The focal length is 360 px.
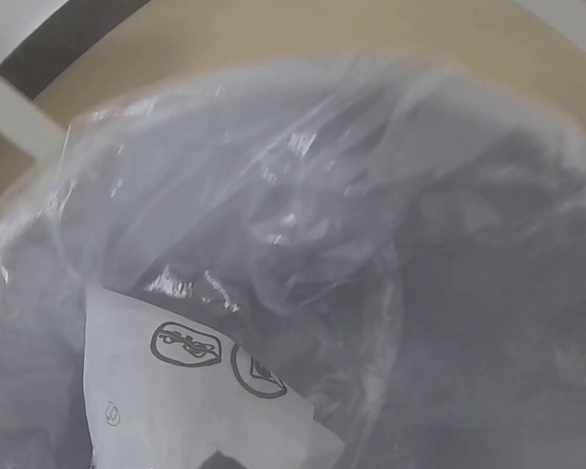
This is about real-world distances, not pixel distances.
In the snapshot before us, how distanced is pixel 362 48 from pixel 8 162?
0.563m

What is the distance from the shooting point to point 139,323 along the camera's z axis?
114 millimetres

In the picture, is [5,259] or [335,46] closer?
[5,259]

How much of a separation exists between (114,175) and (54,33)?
618 mm

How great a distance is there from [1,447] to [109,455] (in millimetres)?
50

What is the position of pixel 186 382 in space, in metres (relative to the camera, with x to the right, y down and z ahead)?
(-0.032, 0.045, 0.102)

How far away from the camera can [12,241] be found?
0.299 ft

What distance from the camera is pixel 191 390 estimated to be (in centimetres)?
10.1

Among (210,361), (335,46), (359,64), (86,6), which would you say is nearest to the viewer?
(359,64)

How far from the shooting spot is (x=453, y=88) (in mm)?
83

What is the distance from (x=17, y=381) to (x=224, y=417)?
0.082 m

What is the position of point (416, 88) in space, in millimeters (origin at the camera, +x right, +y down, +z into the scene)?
(30, -34, 86)

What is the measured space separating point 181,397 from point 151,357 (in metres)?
0.017

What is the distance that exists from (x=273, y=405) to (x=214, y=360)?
0.026 metres

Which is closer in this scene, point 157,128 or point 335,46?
point 157,128

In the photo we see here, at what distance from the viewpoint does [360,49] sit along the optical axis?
1.407 feet

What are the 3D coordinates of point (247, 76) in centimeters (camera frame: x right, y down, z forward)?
(-1.0, -4.1, 9.2)

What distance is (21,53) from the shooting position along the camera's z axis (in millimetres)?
482

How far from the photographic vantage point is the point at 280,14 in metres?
0.484

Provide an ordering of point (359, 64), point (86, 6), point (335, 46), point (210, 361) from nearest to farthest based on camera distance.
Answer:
point (359, 64) < point (210, 361) < point (335, 46) < point (86, 6)

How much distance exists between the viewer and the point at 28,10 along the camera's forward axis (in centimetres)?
44.9

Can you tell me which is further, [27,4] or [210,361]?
[27,4]

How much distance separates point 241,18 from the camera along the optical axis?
0.497 meters
